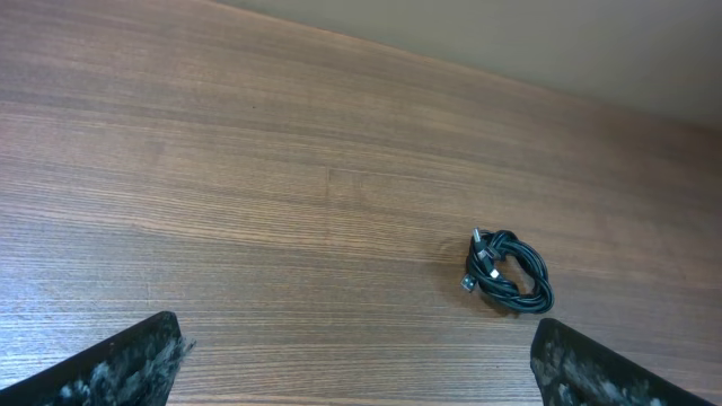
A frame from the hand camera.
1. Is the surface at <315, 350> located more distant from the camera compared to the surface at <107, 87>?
Nope
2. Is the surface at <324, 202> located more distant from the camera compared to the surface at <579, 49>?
Nope
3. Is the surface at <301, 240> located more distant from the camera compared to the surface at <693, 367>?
Nope
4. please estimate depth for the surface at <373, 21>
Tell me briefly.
Depth: 56 cm.
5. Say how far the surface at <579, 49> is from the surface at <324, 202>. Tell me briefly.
Just about 55 cm.
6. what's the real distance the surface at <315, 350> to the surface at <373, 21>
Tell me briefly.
Somewhere around 49 cm.
